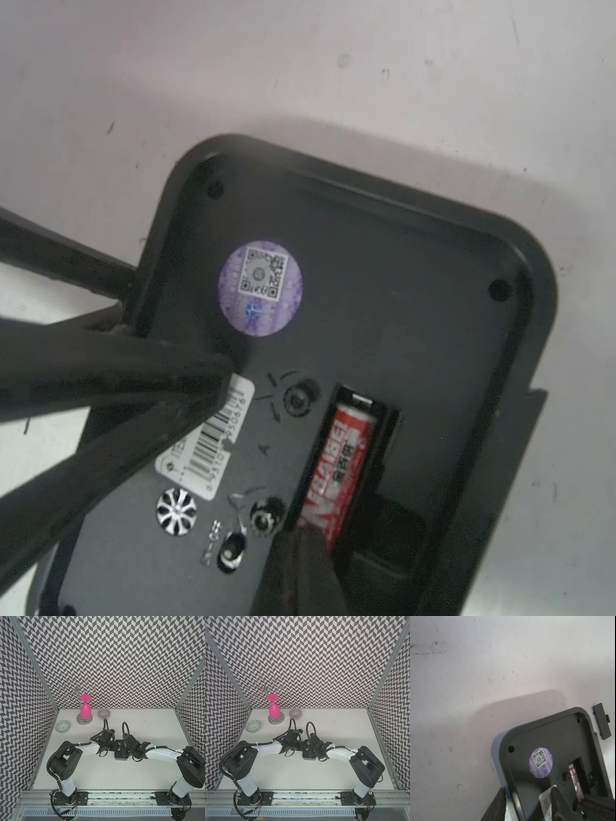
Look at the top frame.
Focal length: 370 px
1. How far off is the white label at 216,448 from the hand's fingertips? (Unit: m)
Around 0.028 m.
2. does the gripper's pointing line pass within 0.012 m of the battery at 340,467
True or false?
False.
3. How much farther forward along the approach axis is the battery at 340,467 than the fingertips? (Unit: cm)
Around 1.2 cm.
